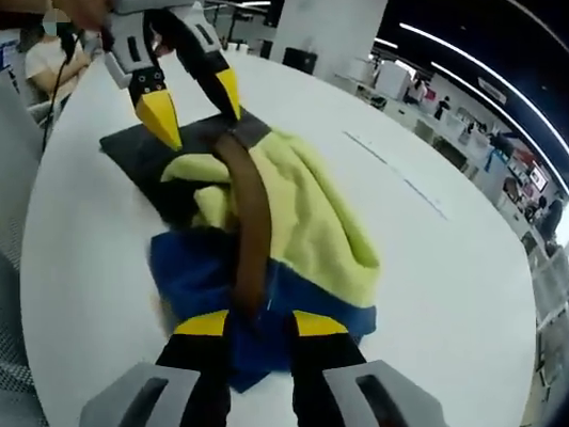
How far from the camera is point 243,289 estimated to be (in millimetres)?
124

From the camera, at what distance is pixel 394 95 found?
1973 millimetres

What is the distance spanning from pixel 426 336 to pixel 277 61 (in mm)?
3547

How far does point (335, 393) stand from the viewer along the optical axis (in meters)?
0.05

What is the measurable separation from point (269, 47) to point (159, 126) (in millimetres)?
3768

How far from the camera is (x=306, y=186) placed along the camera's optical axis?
0.16 metres

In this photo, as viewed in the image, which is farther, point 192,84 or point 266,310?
point 192,84

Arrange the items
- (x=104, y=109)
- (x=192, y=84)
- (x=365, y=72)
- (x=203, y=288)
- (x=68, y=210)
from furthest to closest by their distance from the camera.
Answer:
(x=365, y=72), (x=192, y=84), (x=104, y=109), (x=68, y=210), (x=203, y=288)

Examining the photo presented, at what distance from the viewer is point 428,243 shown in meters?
0.27

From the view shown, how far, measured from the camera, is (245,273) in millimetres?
128

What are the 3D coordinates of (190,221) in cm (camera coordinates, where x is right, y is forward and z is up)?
(-7.9, 17.9, -0.7)

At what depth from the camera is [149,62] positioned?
0.12 m

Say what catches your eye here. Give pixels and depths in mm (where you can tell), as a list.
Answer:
- crumpled garment [311, 225]: 141 mm
- flat dark panel [140, 156]: 220 mm
- white table [455, 289]

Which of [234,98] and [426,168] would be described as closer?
[234,98]

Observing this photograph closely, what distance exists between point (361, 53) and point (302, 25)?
936 mm

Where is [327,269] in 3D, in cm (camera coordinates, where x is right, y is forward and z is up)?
(2.6, 13.1, -3.3)

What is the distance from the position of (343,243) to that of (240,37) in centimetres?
590.9

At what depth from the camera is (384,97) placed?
1.97m
